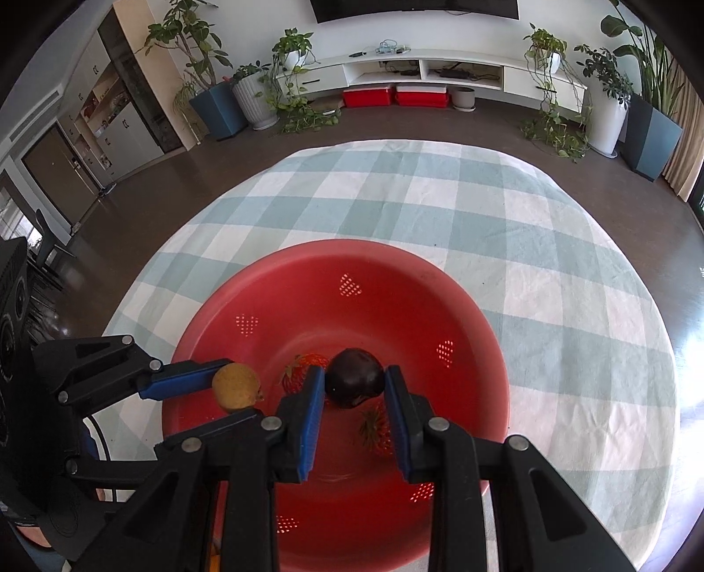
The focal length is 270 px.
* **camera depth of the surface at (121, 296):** 1.197 m
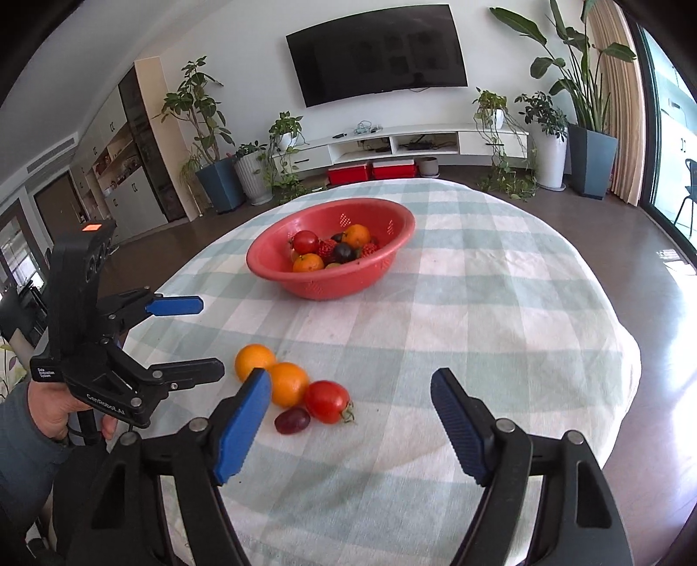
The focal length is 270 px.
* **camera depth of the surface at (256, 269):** 0.256 m
